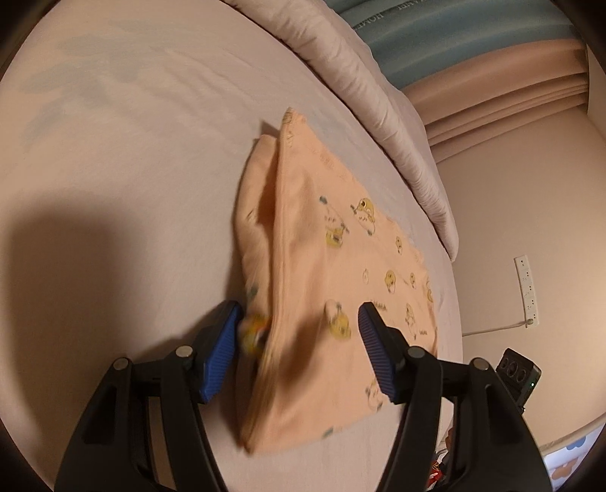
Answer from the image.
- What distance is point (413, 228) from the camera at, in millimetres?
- ~467 millimetres
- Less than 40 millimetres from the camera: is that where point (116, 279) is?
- nope
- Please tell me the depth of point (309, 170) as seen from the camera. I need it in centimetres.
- ~18.4 centimetres
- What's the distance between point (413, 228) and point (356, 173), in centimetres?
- ~23.9 centimetres
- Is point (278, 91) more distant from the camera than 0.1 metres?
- yep
